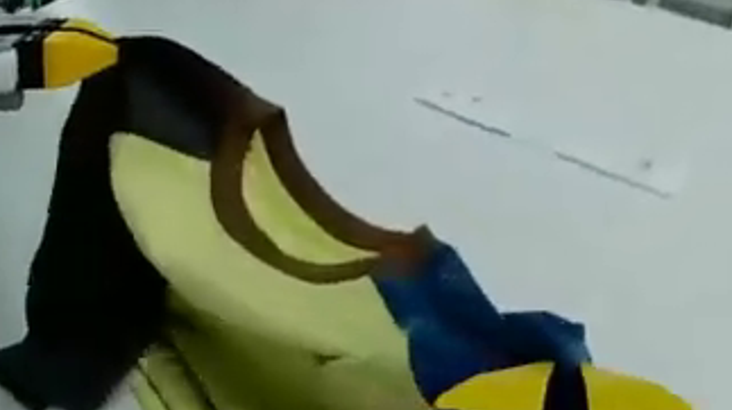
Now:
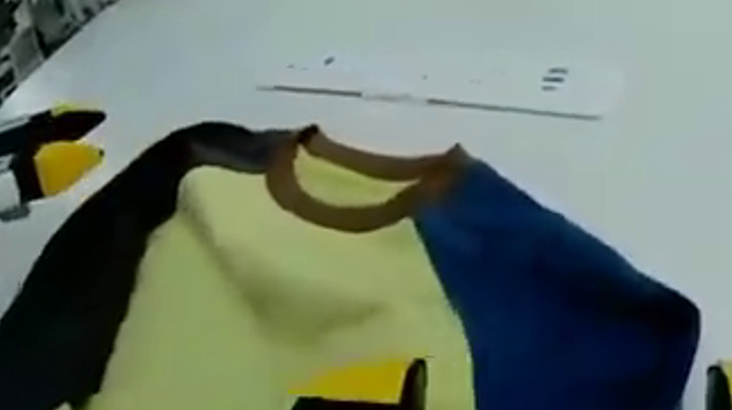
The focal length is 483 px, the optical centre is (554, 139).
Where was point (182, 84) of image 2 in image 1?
[325, 68]
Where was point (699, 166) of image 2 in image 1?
[725, 241]
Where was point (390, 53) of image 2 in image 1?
[524, 111]
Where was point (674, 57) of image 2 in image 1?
[720, 173]
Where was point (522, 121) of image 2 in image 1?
[622, 187]
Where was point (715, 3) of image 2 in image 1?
out of view
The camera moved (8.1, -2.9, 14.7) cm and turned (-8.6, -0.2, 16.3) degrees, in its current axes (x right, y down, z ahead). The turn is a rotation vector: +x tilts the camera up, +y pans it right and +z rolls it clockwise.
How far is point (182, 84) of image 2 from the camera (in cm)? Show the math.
In image 1: (325, 68)
Lens distortion: too large to triangulate
Depth by eye ≈ 39.4 cm
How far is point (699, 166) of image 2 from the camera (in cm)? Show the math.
In image 1: (725, 241)
Lens distortion: too large to triangulate
Depth by eye ≈ 23.5 cm
